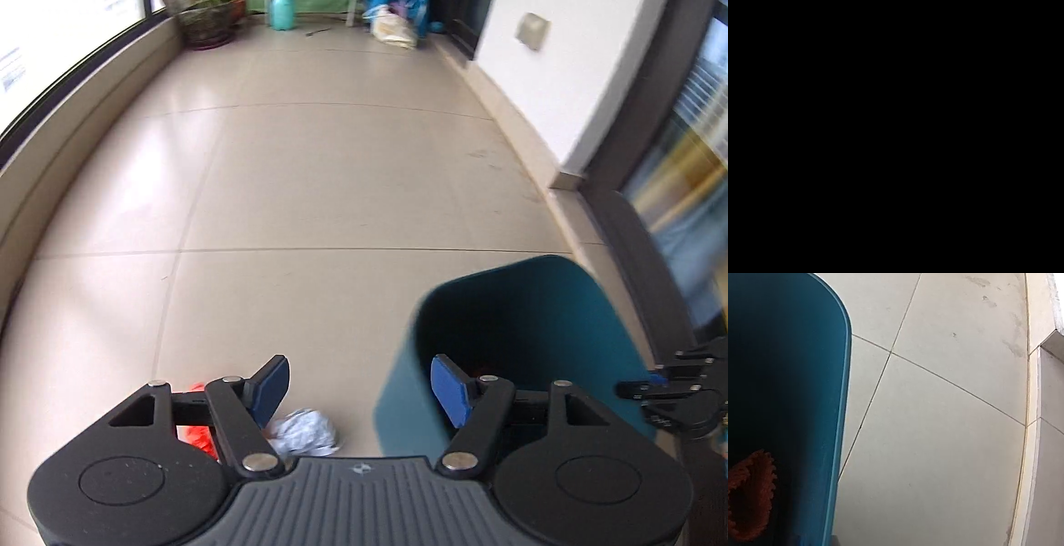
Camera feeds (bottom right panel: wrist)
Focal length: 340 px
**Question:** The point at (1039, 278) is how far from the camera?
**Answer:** About 77.0 cm

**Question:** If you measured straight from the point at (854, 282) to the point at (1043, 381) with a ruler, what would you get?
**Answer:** About 38.9 cm

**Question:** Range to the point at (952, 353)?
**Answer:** About 59.7 cm

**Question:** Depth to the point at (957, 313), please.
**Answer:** About 66.2 cm

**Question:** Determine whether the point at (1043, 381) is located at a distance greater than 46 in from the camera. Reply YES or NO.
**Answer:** NO

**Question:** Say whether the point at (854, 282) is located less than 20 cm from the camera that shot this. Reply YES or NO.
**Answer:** NO

